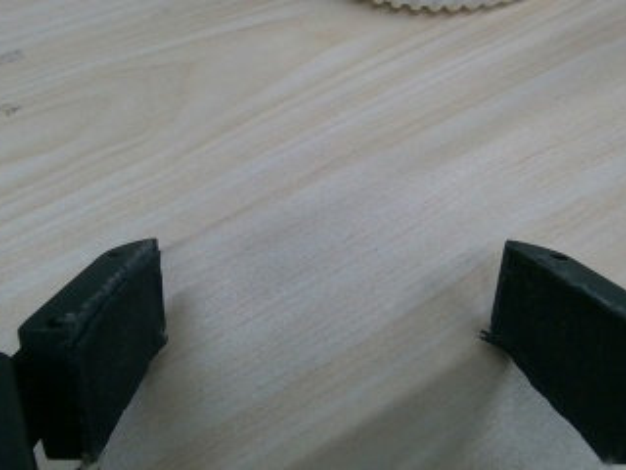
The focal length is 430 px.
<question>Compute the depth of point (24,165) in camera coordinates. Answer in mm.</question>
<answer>That's 127 millimetres.</answer>
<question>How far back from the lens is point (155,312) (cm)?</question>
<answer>I'd estimate 9.1 centimetres.</answer>
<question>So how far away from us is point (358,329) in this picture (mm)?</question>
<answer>109 millimetres from the camera.</answer>
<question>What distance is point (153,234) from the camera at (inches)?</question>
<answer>It's roughly 4.7 inches from the lens.</answer>
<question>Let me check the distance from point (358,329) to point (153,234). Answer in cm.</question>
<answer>6.3 centimetres or so.</answer>
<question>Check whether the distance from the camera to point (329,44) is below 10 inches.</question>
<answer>Yes</answer>
